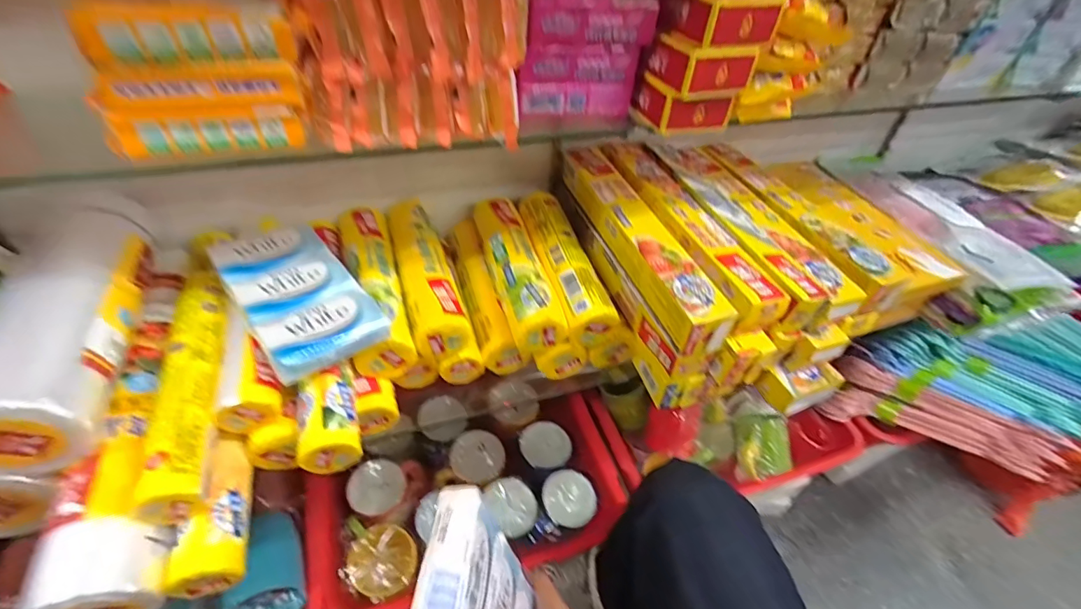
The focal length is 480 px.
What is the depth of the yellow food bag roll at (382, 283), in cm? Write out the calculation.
Edges: (349, 210), (390, 380)
Real size ≈ 18.9 cm
Size in pixels = √((390 − 349)² + (380 − 210)²) = 175 px
Depth = focal length × real size / size in pixels = 480 × 18.9 / 175 = 51.8 cm
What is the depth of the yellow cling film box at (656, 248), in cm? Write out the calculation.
Edges: (561, 153), (723, 341)
Real size ≈ 27.4 cm
Size in pixels = √((723 − 561)² + (341 − 153)²) = 248 px
Depth = focal length × real size / size in pixels = 480 × 27.4 / 248 = 53.0 cm
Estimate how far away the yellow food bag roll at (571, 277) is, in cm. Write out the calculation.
Edges: (527, 195), (605, 342)
Real size ≈ 19.1 cm
Size in pixels = √((605 − 527)² + (342 − 195)²) = 166 px
Depth = focal length × real size / size in pixels = 480 × 19.1 / 166 = 55.2 cm
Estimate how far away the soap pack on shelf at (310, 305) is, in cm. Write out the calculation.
Edges: (249, 233), (329, 367)
Real size ≈ 14.2 cm
Size in pixels = √((329 − 249)² + (367 − 233)²) = 156 px
Depth = focal length × real size / size in pixels = 480 × 14.2 / 156 = 43.7 cm
